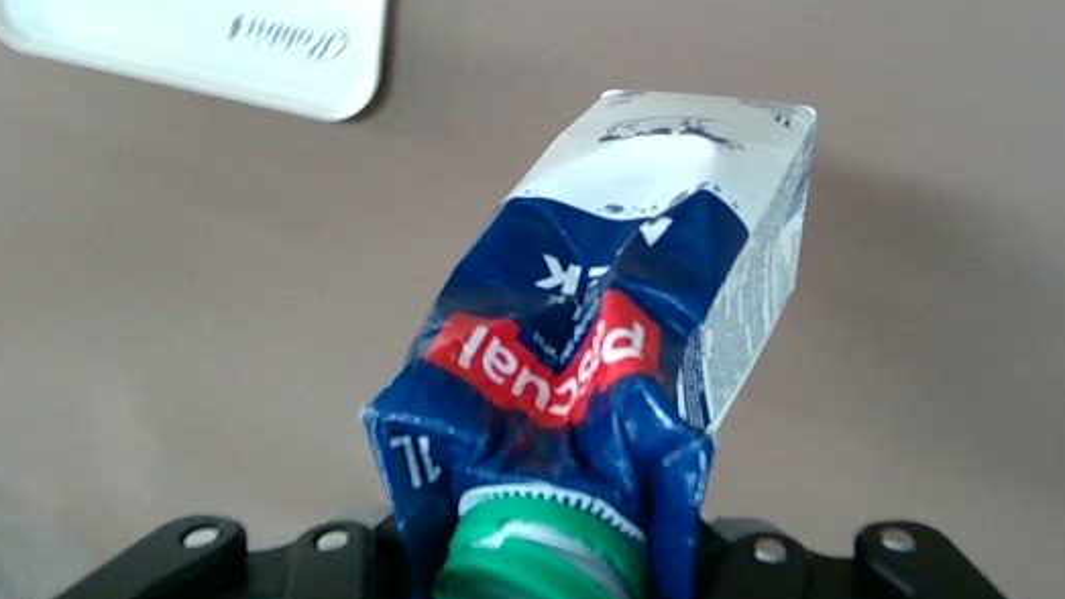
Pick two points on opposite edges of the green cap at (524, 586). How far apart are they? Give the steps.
Actual size ≈ 2.8 cm
Endpoints: (434, 586), (644, 586)
Size in pixels = 644 - 434 = 210 px
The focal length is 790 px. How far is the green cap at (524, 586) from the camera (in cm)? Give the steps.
Depth = focal length * actual size / size in pixels = 790 * 2.8 / 210 = 10.5 cm
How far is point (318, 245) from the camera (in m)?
0.559
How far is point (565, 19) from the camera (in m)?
0.478
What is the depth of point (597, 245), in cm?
15.6
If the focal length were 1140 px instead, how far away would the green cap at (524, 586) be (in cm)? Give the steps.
Depth = focal length * actual size / size in pixels = 1140 * 2.8 / 210 = 15.2 cm
